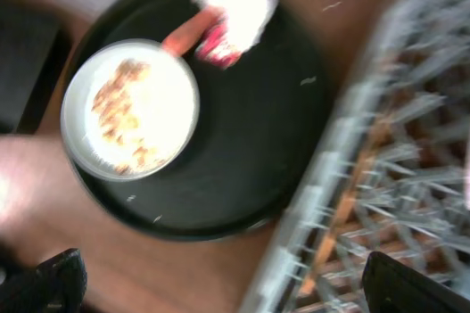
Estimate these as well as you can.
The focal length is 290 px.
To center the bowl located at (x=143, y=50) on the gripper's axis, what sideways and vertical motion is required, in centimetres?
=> Left 11.1 centimeters and up 4.3 centimeters.
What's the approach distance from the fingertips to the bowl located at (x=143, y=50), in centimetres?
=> 36.0 centimeters.
